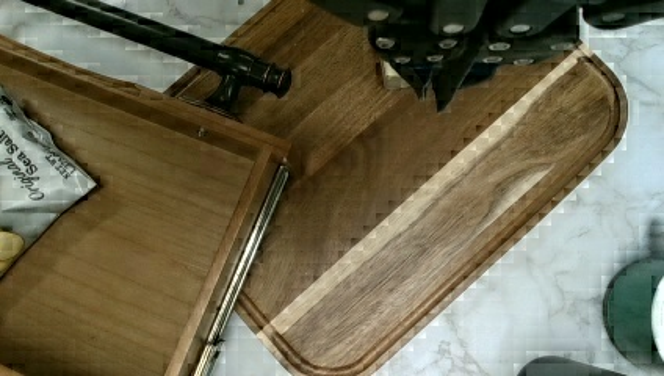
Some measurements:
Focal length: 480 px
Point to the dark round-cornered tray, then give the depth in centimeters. (x=470, y=218), 42.2 cm
